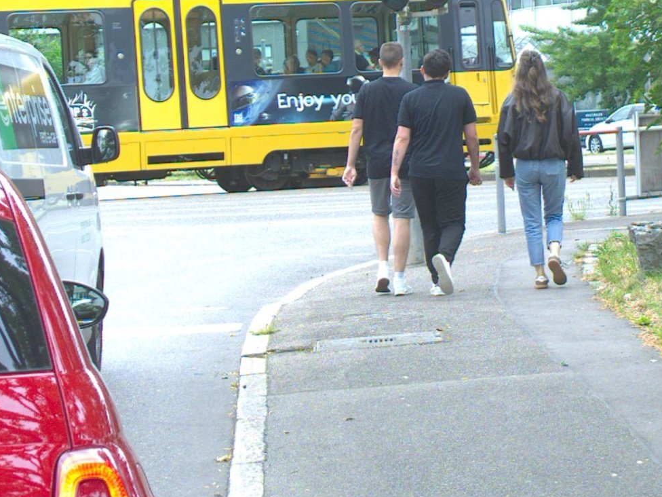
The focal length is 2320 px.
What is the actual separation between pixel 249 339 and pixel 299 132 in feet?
68.0

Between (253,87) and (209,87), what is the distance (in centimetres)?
76

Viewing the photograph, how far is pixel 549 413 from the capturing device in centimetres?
1062

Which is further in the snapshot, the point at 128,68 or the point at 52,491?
the point at 128,68

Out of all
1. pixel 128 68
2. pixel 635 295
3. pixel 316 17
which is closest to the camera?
pixel 635 295

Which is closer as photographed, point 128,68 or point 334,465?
point 334,465

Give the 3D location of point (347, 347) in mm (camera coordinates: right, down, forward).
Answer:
(99, 575, 13717)

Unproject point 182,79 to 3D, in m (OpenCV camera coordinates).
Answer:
(-2.28, -2.56, 35.54)

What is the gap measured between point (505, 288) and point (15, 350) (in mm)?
12758

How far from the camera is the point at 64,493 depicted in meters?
4.28

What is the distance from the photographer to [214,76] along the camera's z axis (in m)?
35.7

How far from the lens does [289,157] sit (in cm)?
3641

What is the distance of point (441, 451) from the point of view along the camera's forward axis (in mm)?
9857

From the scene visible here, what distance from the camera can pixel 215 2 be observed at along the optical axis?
3573 cm

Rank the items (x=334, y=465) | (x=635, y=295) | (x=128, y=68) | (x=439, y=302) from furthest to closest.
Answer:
(x=128, y=68), (x=439, y=302), (x=635, y=295), (x=334, y=465)

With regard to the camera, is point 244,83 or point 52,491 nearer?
point 52,491

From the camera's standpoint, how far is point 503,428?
10.4 metres

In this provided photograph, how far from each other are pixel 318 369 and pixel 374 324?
1.88 metres

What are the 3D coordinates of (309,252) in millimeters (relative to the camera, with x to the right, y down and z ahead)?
(-210, 46, 22971)

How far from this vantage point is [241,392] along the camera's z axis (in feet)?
42.5

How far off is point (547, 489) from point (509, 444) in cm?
105

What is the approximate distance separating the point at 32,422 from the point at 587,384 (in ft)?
24.3

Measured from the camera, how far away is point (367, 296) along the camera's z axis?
17.6 m
